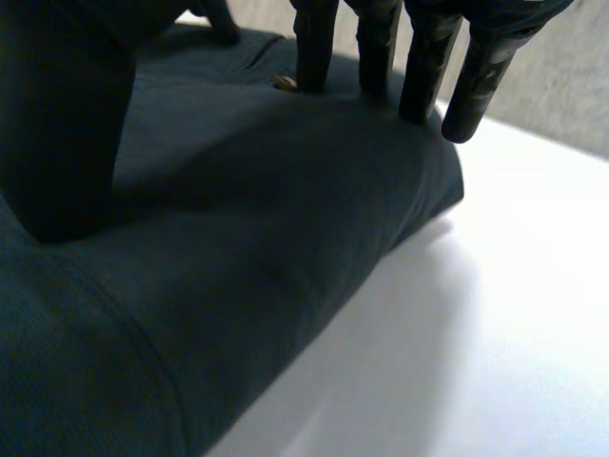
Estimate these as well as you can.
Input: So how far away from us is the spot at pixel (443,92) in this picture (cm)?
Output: 56.7 cm
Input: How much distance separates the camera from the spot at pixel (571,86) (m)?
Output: 0.464 m
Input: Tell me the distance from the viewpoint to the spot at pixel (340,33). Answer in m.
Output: 0.650 m
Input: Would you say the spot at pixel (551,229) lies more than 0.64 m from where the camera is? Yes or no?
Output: no
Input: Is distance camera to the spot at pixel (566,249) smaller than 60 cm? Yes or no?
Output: yes
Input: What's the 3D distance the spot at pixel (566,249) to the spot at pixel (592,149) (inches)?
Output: 8.5 in
